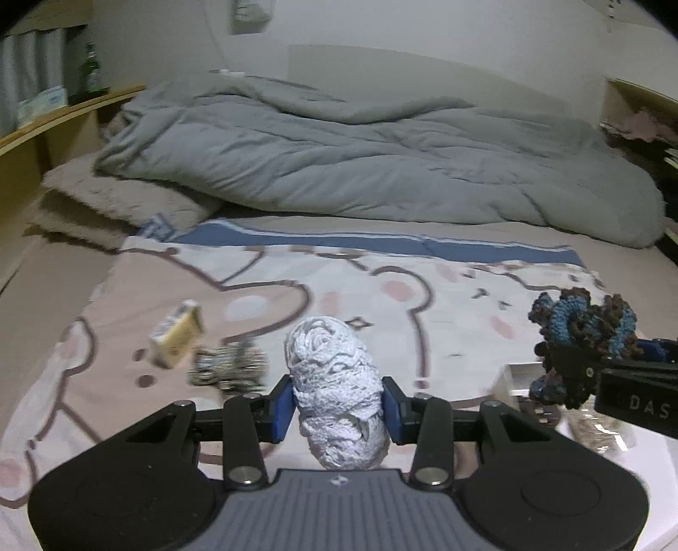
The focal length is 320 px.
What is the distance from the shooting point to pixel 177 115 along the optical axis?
510mm

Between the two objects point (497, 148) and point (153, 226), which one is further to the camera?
point (497, 148)

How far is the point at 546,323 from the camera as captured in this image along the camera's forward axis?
0.16 m

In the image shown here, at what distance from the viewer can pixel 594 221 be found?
0.68 meters

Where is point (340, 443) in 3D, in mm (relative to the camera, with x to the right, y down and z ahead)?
(1, 53, 120)

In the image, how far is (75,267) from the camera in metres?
0.47

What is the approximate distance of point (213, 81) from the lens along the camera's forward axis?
66.3 centimetres

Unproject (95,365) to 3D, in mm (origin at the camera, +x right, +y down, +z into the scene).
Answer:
(-318, 72, 319)

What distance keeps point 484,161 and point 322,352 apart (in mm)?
769

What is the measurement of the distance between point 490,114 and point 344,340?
1076 millimetres

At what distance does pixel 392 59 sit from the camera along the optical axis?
0.84 metres

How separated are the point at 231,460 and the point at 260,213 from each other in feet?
2.19

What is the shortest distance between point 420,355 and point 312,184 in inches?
16.88

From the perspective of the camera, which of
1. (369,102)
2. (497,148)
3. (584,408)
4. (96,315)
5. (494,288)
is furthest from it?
(369,102)

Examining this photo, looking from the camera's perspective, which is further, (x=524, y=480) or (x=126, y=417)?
(x=126, y=417)

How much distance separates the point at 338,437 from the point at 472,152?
2.696 ft

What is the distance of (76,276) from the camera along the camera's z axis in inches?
17.92

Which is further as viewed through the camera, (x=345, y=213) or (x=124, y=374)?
(x=345, y=213)

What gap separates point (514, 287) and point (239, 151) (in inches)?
23.13

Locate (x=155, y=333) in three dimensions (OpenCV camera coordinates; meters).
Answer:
(-0.211, 0.026, 0.319)

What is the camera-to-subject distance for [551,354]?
157 mm

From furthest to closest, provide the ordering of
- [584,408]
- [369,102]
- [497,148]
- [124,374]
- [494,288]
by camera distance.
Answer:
[369,102] → [497,148] → [494,288] → [124,374] → [584,408]

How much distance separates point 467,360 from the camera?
1.236 feet
